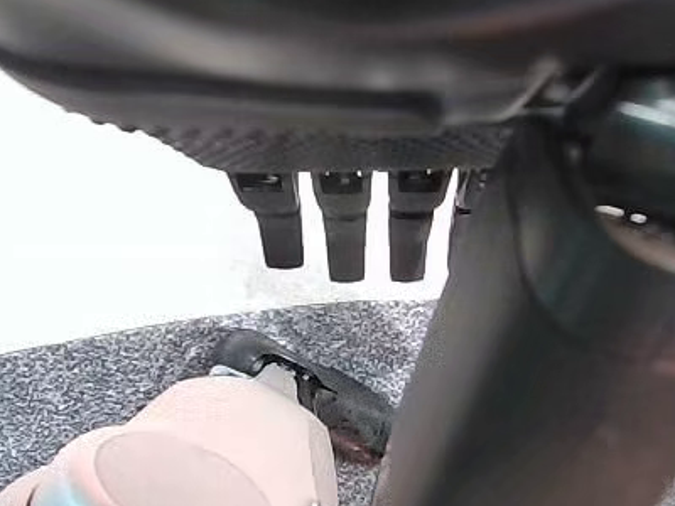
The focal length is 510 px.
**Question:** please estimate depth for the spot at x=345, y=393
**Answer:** 45.0 centimetres

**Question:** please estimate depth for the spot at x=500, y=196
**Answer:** 6.4 centimetres

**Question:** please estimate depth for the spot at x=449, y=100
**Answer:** 5.9 centimetres

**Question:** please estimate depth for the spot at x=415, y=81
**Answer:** 5.7 centimetres

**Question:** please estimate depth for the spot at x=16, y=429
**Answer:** 43.3 centimetres

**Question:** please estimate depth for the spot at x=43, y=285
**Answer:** 46.1 centimetres

